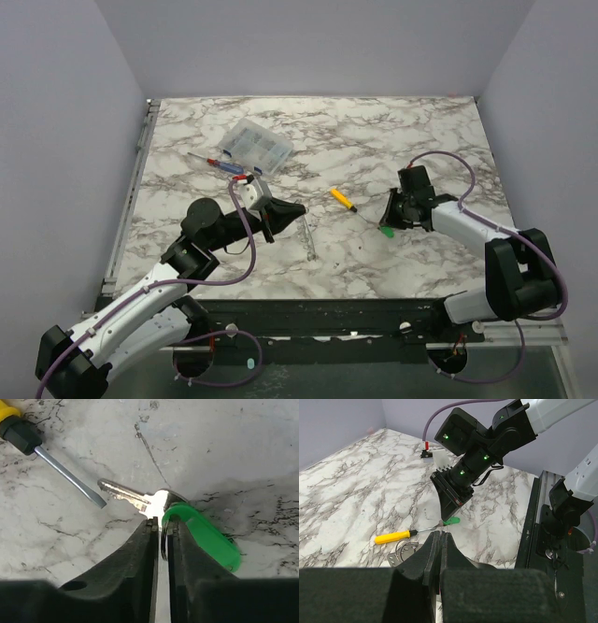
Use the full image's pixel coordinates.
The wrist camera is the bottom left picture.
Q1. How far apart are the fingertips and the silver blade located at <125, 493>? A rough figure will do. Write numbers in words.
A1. three centimetres

